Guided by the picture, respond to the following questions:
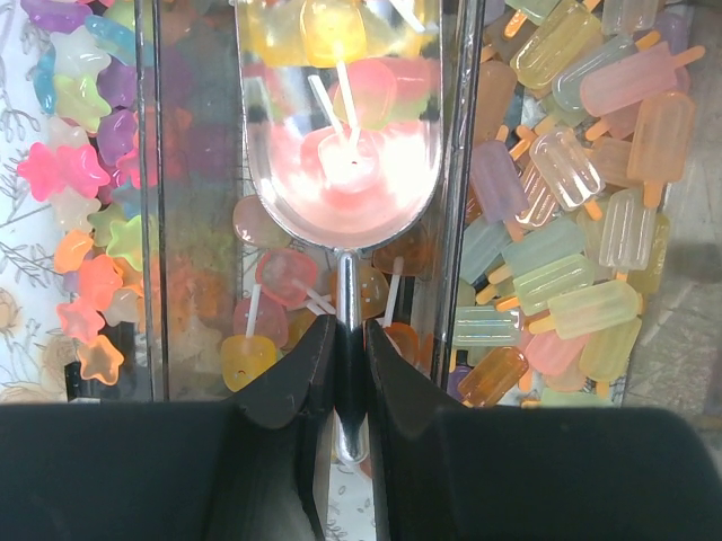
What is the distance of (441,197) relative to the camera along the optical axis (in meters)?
0.15

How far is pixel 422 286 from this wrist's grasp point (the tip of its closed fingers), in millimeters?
37

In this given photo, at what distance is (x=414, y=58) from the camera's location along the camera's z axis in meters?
0.12

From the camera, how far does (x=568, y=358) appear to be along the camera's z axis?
0.531ft

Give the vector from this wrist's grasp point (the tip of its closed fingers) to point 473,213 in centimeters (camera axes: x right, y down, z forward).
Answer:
(4.3, -3.9, 0.4)

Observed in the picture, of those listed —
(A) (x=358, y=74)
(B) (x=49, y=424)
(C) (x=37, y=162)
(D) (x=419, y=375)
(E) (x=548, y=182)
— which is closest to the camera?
(B) (x=49, y=424)

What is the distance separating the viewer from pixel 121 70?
6.33 inches

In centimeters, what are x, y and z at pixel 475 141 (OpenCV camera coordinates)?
(4.2, -4.5, 15.0)

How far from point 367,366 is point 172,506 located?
0.09 meters

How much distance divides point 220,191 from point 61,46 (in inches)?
3.10

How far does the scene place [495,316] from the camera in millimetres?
163

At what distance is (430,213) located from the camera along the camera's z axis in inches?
6.16

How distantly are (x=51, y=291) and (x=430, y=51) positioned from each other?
0.606ft

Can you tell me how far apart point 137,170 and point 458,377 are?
0.480 ft

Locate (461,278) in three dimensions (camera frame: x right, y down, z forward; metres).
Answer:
(0.041, 0.002, 0.164)

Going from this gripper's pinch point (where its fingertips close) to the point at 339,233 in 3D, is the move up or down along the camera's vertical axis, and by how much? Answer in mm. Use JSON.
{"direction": "up", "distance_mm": 29}

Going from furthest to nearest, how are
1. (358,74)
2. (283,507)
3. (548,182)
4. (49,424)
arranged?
(548,182)
(358,74)
(283,507)
(49,424)

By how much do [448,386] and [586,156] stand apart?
0.10 metres

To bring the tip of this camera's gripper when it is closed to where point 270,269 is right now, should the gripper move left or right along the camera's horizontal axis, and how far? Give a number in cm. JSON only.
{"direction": "left", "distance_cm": 3.1}

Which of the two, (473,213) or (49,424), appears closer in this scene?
(49,424)

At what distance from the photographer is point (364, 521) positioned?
198 mm

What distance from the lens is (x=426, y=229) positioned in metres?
0.16

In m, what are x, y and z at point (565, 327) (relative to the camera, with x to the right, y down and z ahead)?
(0.077, 0.019, 0.158)

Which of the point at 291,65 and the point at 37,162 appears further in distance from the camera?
the point at 37,162

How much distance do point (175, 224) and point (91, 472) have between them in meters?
0.15

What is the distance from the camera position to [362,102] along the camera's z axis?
0.12m

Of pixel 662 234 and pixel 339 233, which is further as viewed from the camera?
pixel 662 234
